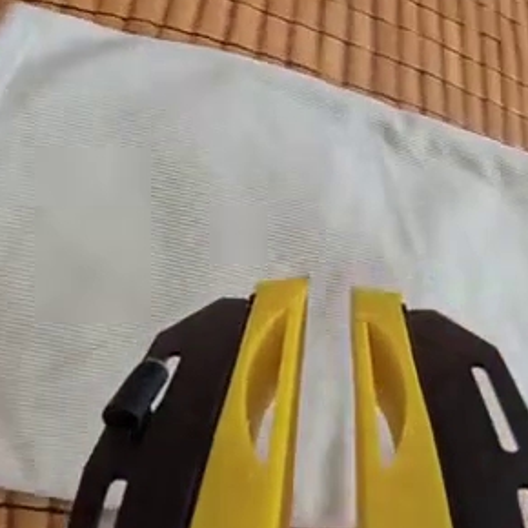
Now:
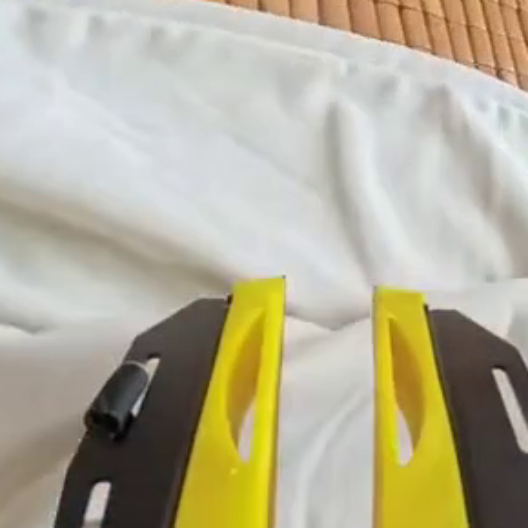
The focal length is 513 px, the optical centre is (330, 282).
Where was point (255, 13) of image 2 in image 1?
[282, 58]
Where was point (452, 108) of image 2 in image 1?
[453, 177]
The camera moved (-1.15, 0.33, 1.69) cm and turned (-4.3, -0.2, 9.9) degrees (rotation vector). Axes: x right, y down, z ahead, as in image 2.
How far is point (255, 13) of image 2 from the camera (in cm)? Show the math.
Match in image 1: (282, 58)
Lens distortion: too large to triangulate
Depth by eye ≈ 31.4 cm
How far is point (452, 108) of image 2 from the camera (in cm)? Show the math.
Match in image 1: (453, 177)
Lens distortion: too large to triangulate
Depth by eye ≈ 35.3 cm
